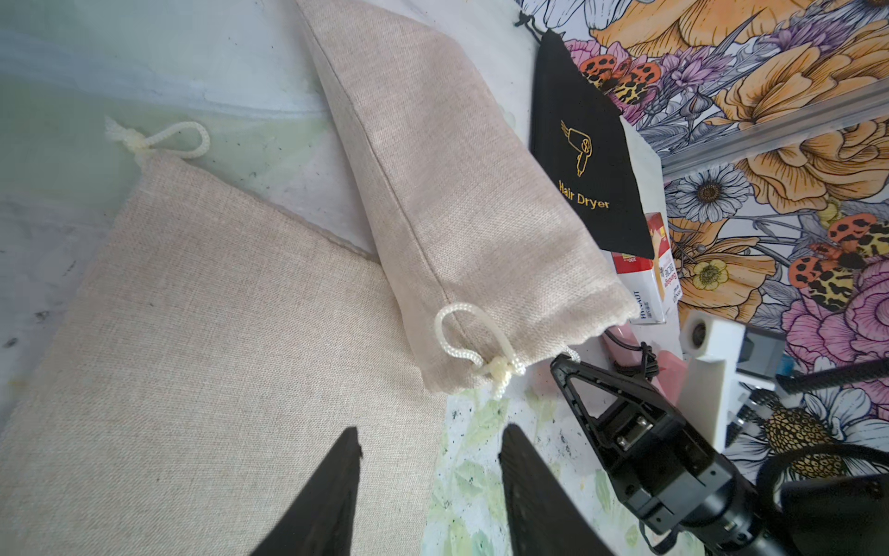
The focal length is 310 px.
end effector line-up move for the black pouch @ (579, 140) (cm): right by 20 / up by 4
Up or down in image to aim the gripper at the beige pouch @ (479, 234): up
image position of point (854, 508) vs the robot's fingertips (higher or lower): lower
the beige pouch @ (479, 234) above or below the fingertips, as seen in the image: above
